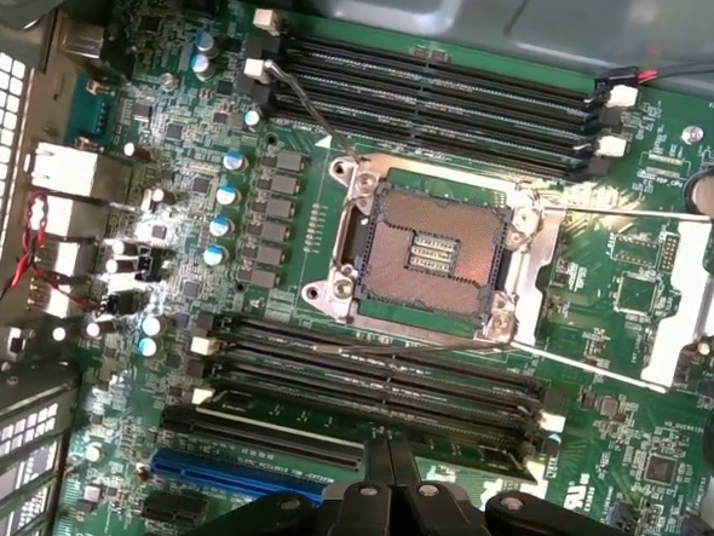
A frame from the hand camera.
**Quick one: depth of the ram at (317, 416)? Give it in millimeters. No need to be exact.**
197 millimeters

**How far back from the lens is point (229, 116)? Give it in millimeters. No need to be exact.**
210 millimeters

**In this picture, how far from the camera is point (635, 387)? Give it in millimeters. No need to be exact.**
210 millimeters

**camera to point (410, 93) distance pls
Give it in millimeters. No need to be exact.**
206 millimeters

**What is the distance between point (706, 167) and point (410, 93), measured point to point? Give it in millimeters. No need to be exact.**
133 millimeters

